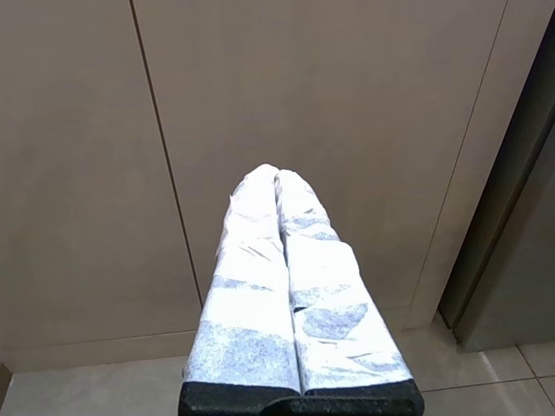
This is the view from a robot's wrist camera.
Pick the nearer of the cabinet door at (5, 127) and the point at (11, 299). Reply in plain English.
The cabinet door at (5, 127) is closer.
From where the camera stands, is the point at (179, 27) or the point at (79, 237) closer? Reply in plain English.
That would be the point at (179, 27).
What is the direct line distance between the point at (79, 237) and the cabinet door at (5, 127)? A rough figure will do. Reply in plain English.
About 9 inches apart.
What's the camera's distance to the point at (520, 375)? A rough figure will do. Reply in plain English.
Roughly 39 inches from the viewpoint.
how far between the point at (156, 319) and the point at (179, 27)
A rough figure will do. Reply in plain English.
It's about 25 inches.
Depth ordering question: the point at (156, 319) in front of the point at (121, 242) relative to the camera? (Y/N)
N
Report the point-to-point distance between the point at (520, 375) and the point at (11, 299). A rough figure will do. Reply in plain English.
42 inches or so.
